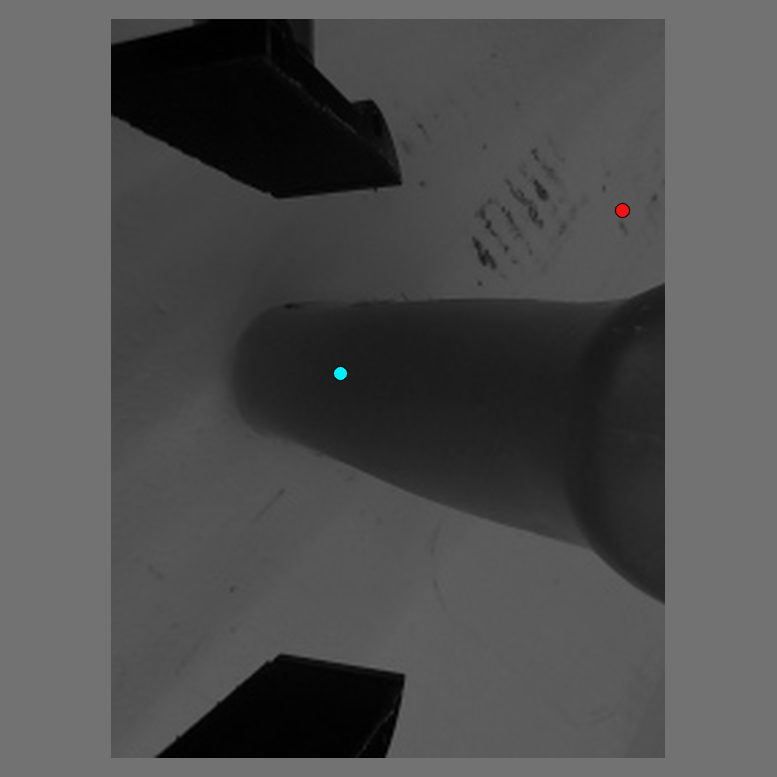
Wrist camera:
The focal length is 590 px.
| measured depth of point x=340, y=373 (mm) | 135 |
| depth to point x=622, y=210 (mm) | 291 |
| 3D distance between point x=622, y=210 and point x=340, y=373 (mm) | 221 |
